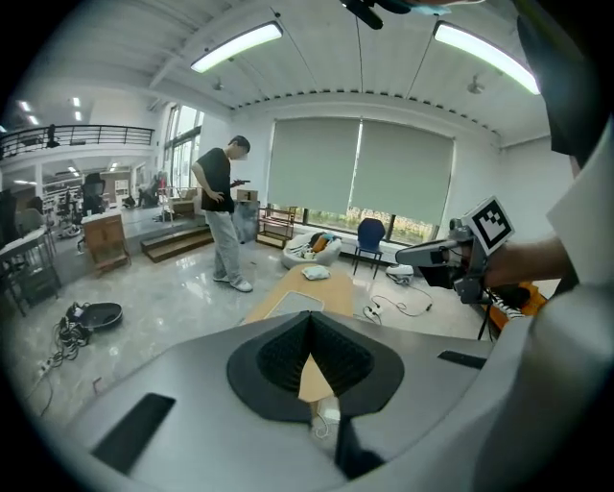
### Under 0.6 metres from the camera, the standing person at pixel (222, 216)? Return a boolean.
False

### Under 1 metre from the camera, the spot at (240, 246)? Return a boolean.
False

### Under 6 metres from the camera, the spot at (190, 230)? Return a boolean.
True

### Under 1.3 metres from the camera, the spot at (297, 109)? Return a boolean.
False

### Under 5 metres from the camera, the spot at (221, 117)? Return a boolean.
True

